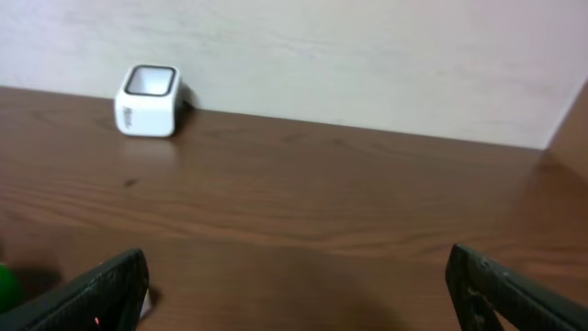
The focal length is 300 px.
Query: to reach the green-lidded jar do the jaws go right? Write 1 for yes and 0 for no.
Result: 0
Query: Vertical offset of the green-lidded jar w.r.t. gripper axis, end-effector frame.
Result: 4.1in down
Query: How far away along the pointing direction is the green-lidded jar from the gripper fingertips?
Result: 3.3in
